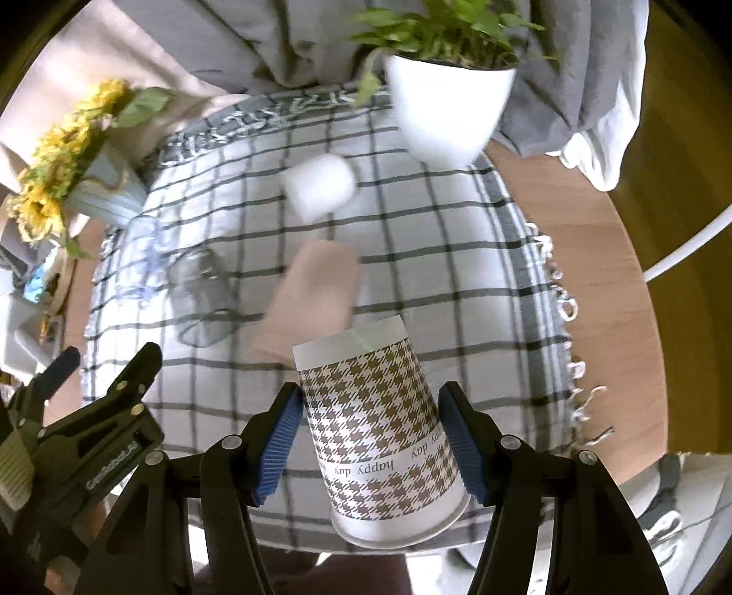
Q: Say the depth of the point at 573,233. [m] Tell me briefly.
A: Approximately 0.278 m.
Q: Please determine how far apart the point at 548,369 and the point at 290,423 are. [m] Tell me briefly.
A: Around 0.249 m.
Q: Estimate the camera's range to the point at 548,369. [m] Tell me briefly.
A: Roughly 0.235 m from the viewpoint.
Q: Now determine: the point at 290,423 or the point at 379,213, which is farther from the camera? Answer in a sentence.
A: It would be the point at 379,213.
Q: How far is the point at 191,217 from where the picture was taken (m)? Answer in a sentence.
A: The point at 191,217 sits about 0.339 m away.
Q: Tell me how far into the scene the point at 379,221 sits, measured from the camera. [m] Answer in a sentence.
A: It's 0.300 m away.
